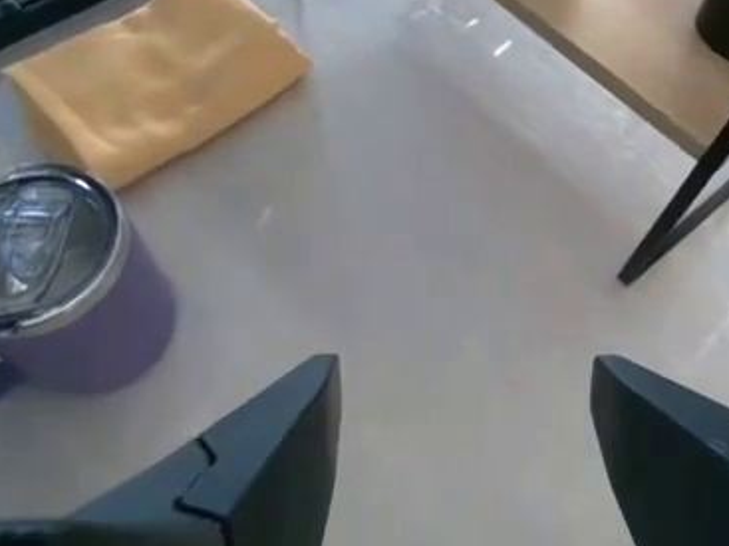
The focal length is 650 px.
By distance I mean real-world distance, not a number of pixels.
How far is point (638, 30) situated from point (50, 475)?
0.430 metres

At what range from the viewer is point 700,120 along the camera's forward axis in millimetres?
324

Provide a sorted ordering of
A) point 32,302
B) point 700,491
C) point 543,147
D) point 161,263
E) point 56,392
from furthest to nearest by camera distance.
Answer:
point 543,147
point 161,263
point 56,392
point 32,302
point 700,491

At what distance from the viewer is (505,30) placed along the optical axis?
1.876 feet

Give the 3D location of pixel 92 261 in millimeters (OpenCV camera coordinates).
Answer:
(-138, -6, 344)

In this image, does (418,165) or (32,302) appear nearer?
(32,302)

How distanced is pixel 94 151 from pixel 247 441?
453 mm

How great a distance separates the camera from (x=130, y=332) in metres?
0.381

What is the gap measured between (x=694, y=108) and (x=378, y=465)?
0.887 feet

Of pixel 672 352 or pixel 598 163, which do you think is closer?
pixel 672 352

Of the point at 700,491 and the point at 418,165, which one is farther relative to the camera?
the point at 418,165

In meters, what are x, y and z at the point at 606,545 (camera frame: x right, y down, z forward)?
(0.141, 0.159, 0.365)

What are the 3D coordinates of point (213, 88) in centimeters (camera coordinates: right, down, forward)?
(-11.6, -14.4, 51.8)

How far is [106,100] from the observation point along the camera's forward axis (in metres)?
0.505

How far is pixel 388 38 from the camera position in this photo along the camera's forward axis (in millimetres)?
570

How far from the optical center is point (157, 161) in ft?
1.633

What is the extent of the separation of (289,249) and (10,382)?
7.63 inches

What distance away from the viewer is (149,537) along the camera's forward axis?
0.044 metres

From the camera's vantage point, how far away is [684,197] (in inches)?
13.62

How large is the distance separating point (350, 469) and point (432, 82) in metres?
0.324

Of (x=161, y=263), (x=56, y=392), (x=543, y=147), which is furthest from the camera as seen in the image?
(x=543, y=147)

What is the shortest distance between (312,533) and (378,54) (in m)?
0.524

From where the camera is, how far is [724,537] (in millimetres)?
68
